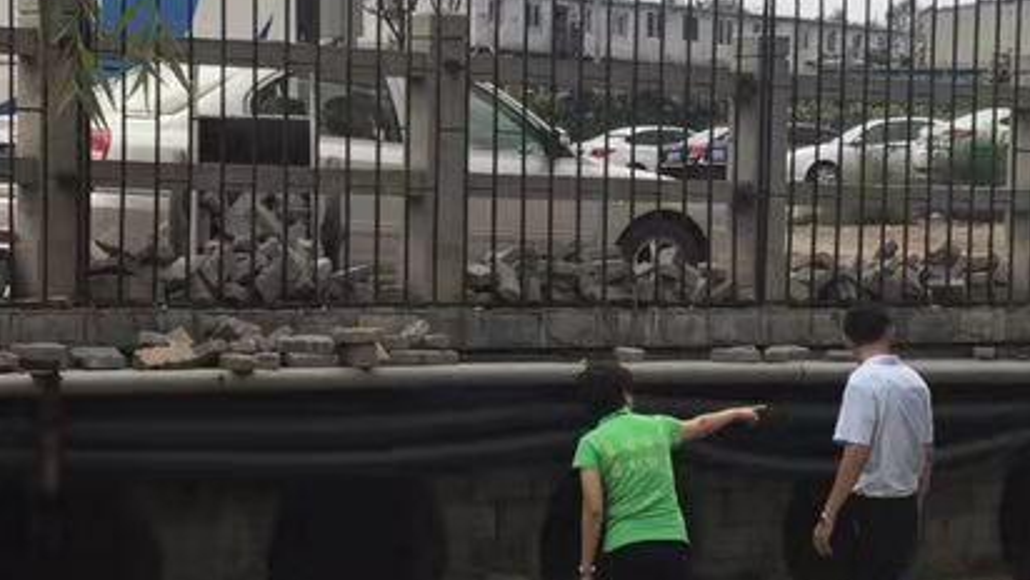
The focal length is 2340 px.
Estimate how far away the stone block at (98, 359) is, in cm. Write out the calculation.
Opposite edges: (69, 358), (127, 358)
Actual size ≈ 23.7 cm
Size in the image = 127 − 69 = 58 px
Distance from the camera = focal length × actual size / size in the image = 2340 × 23.7 / 58 = 956.2 cm
